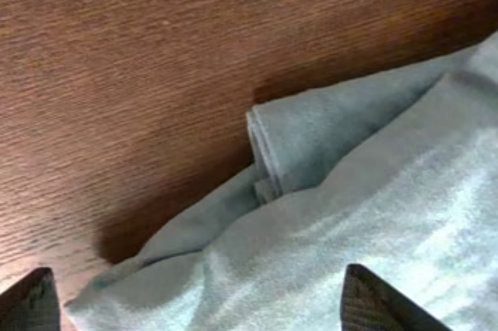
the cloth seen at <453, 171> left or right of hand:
right
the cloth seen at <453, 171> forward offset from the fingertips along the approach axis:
0.040 meters
